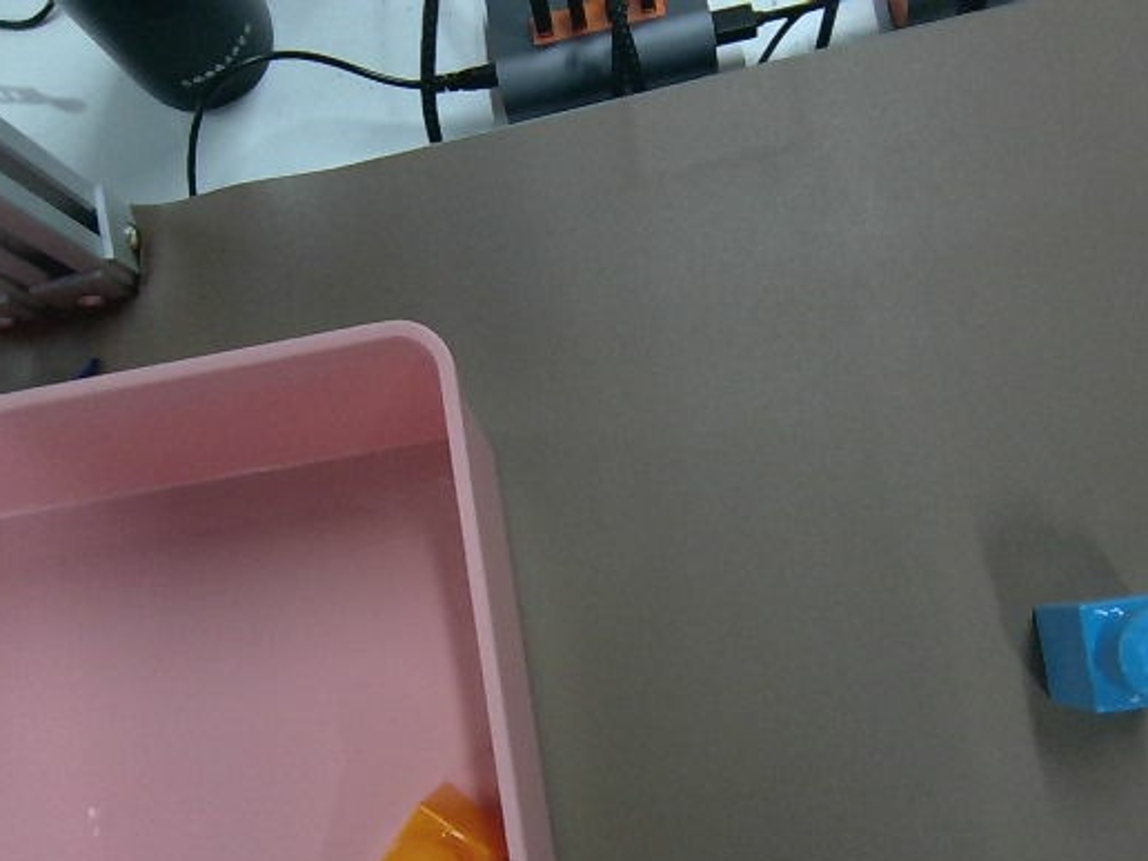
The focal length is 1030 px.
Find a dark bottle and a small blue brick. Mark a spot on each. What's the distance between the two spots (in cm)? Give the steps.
Dark bottle: pixel (172, 45), depth ≈ 44.0 cm
Small blue brick: pixel (1122, 655), depth ≈ 27.9 cm
Difference across the image ≈ 40.3 cm
Depth difference = 44.0 − 27.9 = 16.1 cm
Straight-line distance = √(difference across the image² + depth difference²) = √(40.3² + 16.1²) = 43.4 cm
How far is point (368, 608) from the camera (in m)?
0.35
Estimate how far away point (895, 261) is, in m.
0.35
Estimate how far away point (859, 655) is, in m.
0.34
